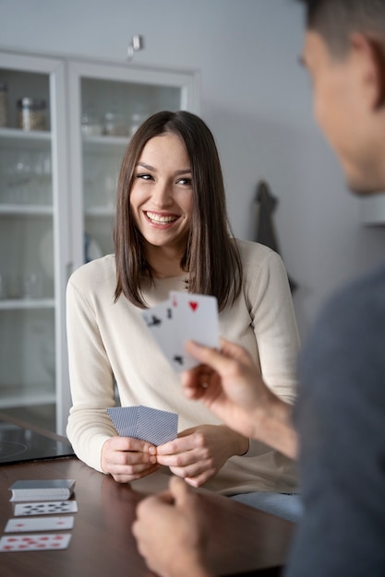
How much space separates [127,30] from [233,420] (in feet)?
11.4

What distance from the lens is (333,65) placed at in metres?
0.81

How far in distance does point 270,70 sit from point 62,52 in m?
1.46

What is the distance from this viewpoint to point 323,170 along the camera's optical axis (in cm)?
481

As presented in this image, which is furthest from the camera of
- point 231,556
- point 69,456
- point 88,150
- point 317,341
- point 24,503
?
point 88,150

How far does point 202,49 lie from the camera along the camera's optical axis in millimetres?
4434

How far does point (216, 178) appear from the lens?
201 cm

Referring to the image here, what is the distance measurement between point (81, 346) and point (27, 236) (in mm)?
1934

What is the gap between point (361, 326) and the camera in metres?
0.69

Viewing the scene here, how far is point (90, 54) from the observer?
13.5 ft

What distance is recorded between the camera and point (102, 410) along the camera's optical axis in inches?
75.6

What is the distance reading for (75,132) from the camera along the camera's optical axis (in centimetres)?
370

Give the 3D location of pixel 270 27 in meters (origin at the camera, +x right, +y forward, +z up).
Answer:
(0.46, 4.60, 1.54)

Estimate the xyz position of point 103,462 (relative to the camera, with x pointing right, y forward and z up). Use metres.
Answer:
(-0.19, 1.64, -0.36)

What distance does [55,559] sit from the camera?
1146 millimetres

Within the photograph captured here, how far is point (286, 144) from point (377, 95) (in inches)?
157

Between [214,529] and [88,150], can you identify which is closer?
[214,529]

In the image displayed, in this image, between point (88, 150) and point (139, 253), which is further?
point (88, 150)

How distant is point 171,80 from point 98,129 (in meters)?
0.44

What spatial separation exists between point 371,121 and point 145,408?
0.89 metres

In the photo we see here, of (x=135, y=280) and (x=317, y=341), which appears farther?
(x=135, y=280)

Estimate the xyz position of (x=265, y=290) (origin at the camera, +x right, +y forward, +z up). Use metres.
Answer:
(0.18, 1.94, -0.01)

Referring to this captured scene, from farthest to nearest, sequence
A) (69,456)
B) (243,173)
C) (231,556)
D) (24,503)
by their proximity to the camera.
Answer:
(243,173) > (69,456) > (24,503) > (231,556)
